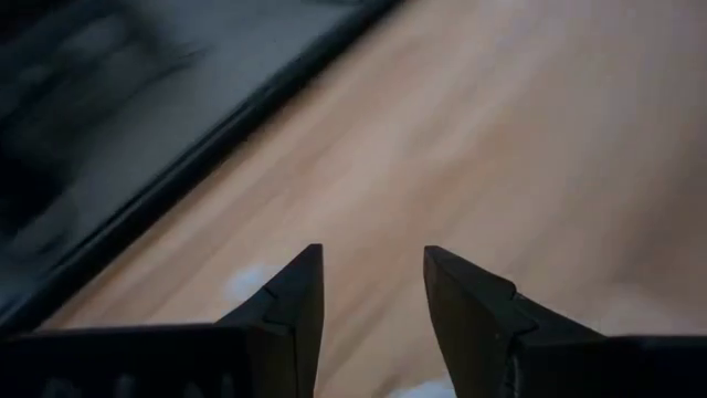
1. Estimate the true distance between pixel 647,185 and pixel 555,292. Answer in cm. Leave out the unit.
7.5
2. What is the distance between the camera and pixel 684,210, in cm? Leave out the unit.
16.4
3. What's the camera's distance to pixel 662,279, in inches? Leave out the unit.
5.9
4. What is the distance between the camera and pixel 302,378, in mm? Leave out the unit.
71
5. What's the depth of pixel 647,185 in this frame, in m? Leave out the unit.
0.175
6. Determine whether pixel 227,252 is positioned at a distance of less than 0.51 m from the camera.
yes
